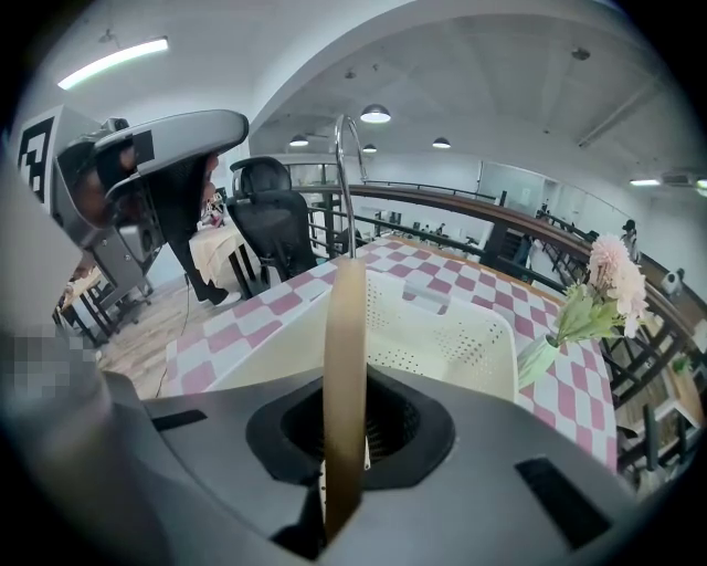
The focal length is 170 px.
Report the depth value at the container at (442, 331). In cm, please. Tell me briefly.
Approximately 24.4 cm.
